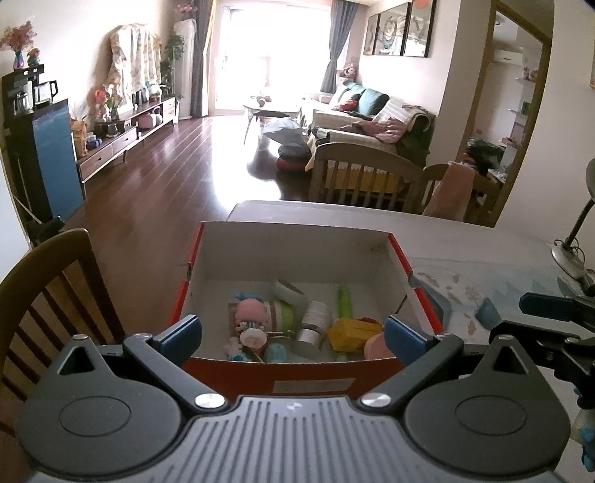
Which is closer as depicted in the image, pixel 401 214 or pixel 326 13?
pixel 401 214

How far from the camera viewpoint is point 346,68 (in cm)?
405.5

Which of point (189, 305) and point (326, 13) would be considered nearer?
point (189, 305)

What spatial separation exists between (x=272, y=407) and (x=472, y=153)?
400.8 centimetres

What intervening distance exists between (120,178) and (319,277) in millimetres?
2647

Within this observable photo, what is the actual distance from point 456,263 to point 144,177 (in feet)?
8.744

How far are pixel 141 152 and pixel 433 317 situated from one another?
3.474 m

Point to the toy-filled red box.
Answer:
[296,370]

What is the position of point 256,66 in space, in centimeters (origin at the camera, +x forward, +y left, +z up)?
(406.5, 66.7, 293.9)

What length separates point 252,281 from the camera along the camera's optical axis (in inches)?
17.69

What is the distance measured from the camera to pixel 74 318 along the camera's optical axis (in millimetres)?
1080

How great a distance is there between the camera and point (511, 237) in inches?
28.29

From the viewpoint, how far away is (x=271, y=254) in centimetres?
42.4

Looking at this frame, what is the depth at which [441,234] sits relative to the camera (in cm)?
65.6

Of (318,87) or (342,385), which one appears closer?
(342,385)

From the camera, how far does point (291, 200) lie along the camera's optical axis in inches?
91.38

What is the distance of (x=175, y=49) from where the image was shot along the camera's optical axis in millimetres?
3274

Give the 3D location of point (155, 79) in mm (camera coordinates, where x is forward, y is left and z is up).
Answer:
(3141, 1967, 2292)
